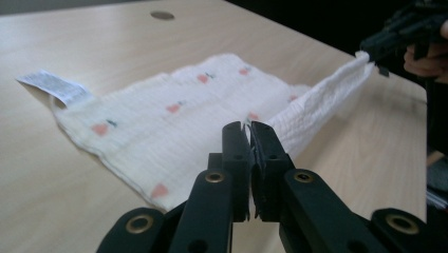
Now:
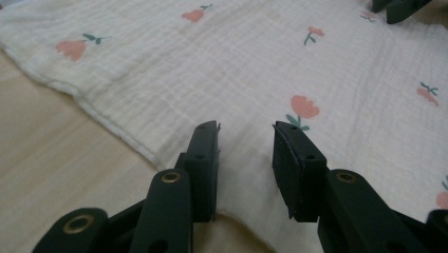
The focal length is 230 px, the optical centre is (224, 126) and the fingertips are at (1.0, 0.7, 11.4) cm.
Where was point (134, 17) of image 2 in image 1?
[137, 110]
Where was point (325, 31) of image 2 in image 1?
[260, 116]
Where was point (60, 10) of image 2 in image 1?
[96, 107]
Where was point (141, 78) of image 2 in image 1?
[137, 146]
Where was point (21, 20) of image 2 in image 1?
[75, 113]
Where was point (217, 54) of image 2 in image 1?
[184, 132]
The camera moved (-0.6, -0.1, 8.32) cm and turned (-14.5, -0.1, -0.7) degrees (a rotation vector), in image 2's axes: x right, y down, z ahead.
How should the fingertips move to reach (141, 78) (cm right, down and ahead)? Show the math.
Same point in image 1: (137, 146)
Lens distortion: small
Corrected for the turn = (137, 146) rotated by (14.5, 0.1, 0.7) degrees = (137, 86)
Parallax in y = 86 - 78 = 8 px, too small to triangulate
Depth by eye ≈ 13.0 cm
Right of the camera = (x - centre x) * depth / focal length = (141 - 224) * 13.0 / 230 = -4.7 cm
Down from the camera = (y - centre y) * depth / focal length = (78 - 126) * 13.0 / 230 = -2.7 cm
From the fingertips = (right, down, depth) - fingertips = (-4.7, -2.7, 13.0) - (1.0, 0.7, 11.4) = (-5.7, -3.4, 1.6) cm
If I closed now, would that point be between the fingertips? no
